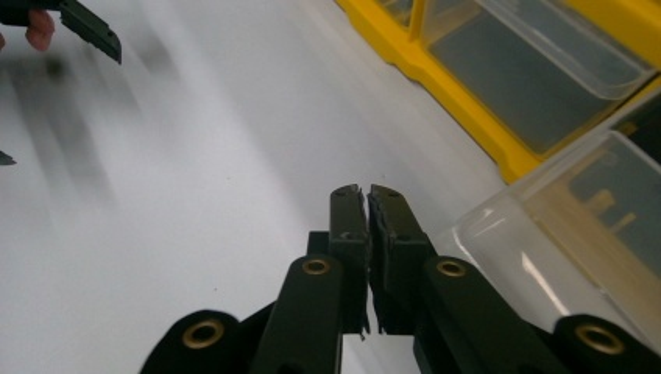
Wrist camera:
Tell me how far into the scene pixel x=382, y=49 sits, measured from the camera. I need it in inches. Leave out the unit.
9.7
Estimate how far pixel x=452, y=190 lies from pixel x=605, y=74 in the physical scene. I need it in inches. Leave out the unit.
4.1
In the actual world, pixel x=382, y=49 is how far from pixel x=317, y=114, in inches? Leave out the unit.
2.7
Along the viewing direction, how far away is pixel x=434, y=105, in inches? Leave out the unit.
9.4
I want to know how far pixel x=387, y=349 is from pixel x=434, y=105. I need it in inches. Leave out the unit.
6.4
